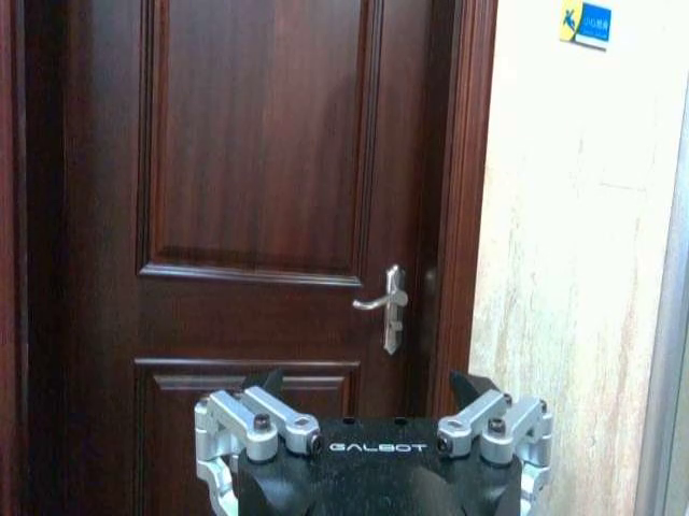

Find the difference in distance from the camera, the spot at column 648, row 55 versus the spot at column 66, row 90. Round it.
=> 15 centimetres.
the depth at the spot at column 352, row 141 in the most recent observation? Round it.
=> 79 centimetres.
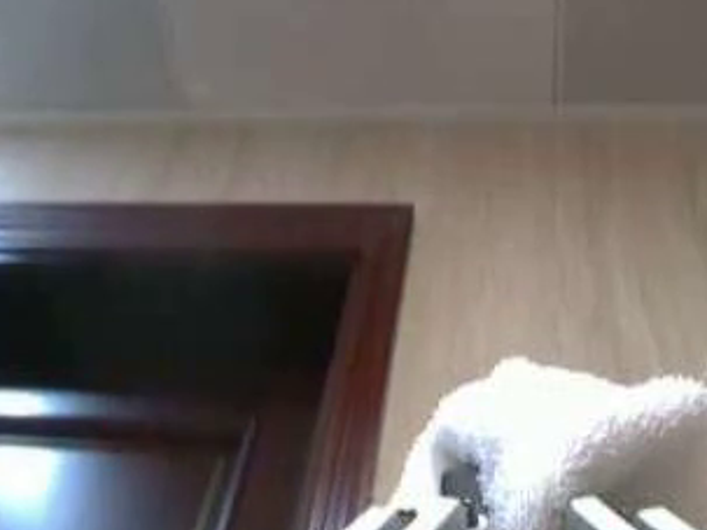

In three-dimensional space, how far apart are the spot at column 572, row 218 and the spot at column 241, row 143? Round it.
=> 59 centimetres.
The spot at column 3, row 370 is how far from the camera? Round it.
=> 123 centimetres.
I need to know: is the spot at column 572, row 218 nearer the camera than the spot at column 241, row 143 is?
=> Yes.
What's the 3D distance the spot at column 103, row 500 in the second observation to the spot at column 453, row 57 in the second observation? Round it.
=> 73 centimetres.
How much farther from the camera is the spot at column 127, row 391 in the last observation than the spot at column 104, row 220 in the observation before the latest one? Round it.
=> 47 centimetres.
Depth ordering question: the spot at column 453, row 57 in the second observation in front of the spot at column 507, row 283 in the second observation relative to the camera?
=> No.
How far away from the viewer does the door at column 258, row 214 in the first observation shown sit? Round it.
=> 76 centimetres.
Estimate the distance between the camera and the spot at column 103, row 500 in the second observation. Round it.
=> 104 centimetres.
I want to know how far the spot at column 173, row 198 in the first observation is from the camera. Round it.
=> 72 centimetres.
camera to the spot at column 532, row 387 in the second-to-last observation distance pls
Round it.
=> 78 centimetres.
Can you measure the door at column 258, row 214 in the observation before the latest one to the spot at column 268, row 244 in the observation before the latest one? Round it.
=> 5 centimetres.
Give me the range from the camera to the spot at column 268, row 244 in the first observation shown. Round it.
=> 76 centimetres.
